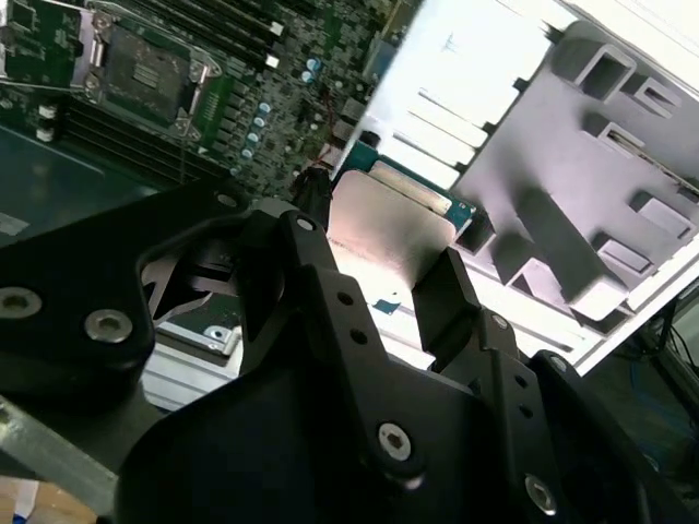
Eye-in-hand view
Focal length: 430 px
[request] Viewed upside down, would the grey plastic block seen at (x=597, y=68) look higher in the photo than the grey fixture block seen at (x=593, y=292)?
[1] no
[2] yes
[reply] 1
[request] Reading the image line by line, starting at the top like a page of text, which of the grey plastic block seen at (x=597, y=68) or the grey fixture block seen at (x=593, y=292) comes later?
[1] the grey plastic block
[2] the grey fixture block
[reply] 2
